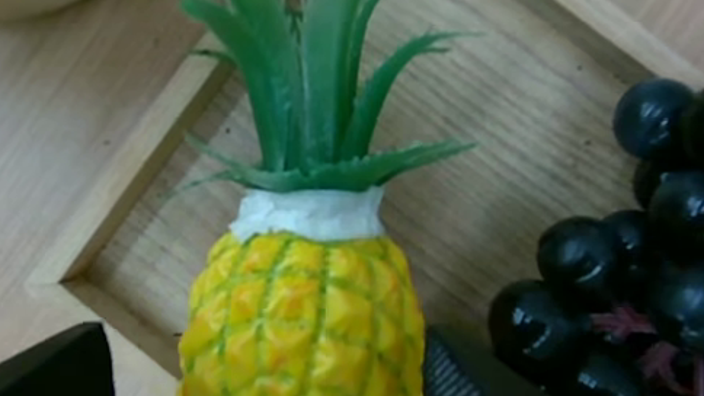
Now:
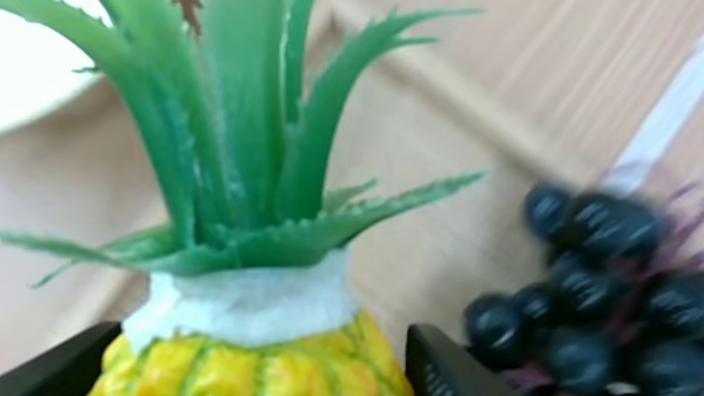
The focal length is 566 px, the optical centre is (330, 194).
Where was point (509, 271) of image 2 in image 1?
[589, 197]
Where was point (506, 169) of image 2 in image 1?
[584, 69]
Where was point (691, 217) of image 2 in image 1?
out of view
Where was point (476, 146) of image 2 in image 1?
[549, 41]
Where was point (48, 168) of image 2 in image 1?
[29, 77]
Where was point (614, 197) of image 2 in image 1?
out of view
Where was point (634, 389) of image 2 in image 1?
out of view
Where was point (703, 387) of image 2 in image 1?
out of view
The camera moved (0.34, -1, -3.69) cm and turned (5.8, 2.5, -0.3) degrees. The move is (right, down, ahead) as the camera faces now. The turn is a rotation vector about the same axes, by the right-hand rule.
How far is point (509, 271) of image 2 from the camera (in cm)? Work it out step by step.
Match in image 1: (589, 197)
Lens distortion: small
With the camera's turn undone = (589, 197) rotated by (-5.8, -2.5, 0.3) degrees = (561, 255)
Shift in x = 561 - 509 = 52 px
Pixels from centre = 561 - 330 = 231 px
Depth = (focal length * move right - pixels from centre * move ahead) / shift = (566 * 0.34 - 231 * (-3.69)) / 52 = (192.44 - (-852.39)) / 52 = 1044.83 / 52 = 20.1 cm
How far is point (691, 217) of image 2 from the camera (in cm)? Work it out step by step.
Match in image 1: out of view, so can't triangulate
Depth by eye ≈ 21.1 cm
